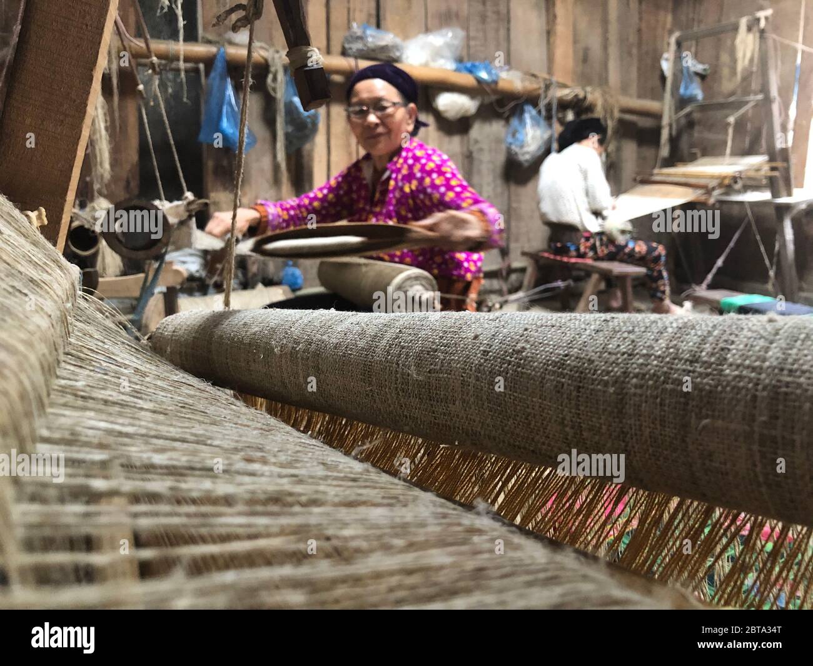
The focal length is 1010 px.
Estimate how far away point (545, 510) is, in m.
1.315
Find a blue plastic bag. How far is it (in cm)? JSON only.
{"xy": [222, 110], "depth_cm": 286.2}
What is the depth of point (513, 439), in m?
1.279
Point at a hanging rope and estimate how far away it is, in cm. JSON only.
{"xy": [279, 100], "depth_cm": 298.8}
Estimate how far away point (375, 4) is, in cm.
327.0
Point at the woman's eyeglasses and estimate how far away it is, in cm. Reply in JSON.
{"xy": [374, 109], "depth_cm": 223.6}
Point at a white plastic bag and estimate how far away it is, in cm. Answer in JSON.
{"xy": [435, 48], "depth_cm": 333.1}
